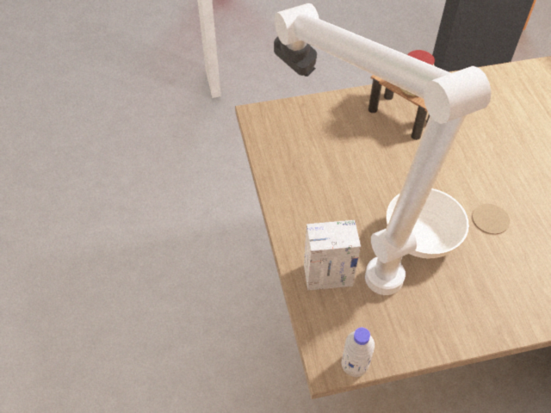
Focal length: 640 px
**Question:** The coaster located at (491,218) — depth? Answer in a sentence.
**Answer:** The range from the camera to the coaster located at (491,218) is 1.51 m.

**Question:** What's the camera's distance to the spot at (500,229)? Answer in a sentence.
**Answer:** The camera sees the spot at (500,229) at a depth of 1.50 m.

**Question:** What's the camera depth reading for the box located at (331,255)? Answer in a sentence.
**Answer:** The box located at (331,255) has a depth from the camera of 1.30 m.

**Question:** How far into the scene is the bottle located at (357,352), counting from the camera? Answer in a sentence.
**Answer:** Measured from the camera, the bottle located at (357,352) is 1.21 m away.

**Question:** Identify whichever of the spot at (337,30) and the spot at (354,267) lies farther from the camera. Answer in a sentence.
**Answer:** Of the two, the spot at (337,30) and the spot at (354,267), the farther is the spot at (354,267).

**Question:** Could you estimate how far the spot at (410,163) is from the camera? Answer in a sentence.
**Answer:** The scene depth at the spot at (410,163) is 1.63 m.

